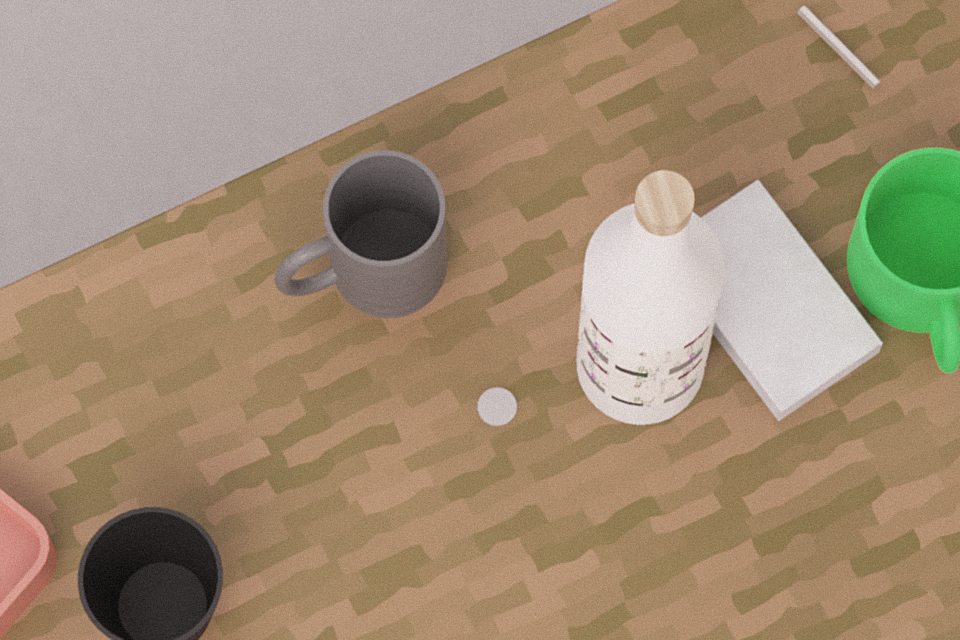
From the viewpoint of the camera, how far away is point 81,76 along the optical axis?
9.607 ft

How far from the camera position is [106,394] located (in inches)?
79.69

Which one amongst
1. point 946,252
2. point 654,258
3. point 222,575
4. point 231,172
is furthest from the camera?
point 231,172

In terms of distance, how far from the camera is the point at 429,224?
2044 millimetres

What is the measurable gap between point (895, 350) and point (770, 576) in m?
0.158

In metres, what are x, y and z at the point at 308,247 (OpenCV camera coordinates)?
(-0.098, -0.042, 1.957)

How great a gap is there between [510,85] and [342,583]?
32.5 cm

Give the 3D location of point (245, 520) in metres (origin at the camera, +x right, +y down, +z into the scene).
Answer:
(-0.138, 0.118, 2.001)

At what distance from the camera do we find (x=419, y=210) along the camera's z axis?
2.035 meters

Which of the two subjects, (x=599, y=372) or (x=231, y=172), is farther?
(x=231, y=172)

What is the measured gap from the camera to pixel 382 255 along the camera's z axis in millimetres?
2044

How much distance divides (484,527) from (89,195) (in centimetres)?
98.4

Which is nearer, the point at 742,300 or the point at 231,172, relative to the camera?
the point at 742,300

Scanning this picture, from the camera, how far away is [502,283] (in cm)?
204.3

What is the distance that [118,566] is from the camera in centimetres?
196.5

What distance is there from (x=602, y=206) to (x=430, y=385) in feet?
0.500

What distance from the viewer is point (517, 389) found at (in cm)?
202.4
